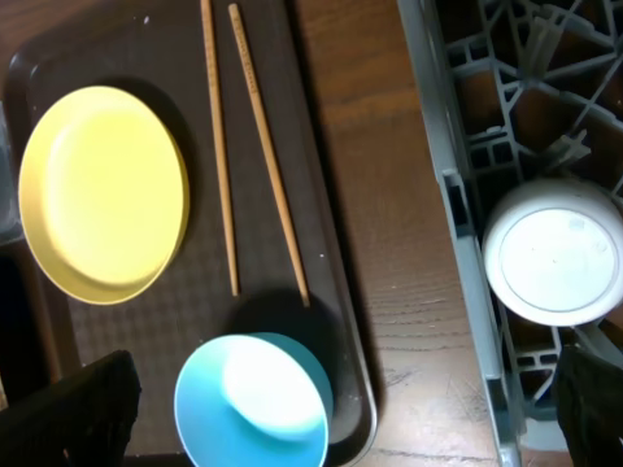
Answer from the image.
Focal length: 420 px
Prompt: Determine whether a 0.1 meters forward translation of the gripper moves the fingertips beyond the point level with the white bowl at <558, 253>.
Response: Yes.

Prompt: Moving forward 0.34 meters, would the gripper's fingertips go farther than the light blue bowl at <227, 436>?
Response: Yes.

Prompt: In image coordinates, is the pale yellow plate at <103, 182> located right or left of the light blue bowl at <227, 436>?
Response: left

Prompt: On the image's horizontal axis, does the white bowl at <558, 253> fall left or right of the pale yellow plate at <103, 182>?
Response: right

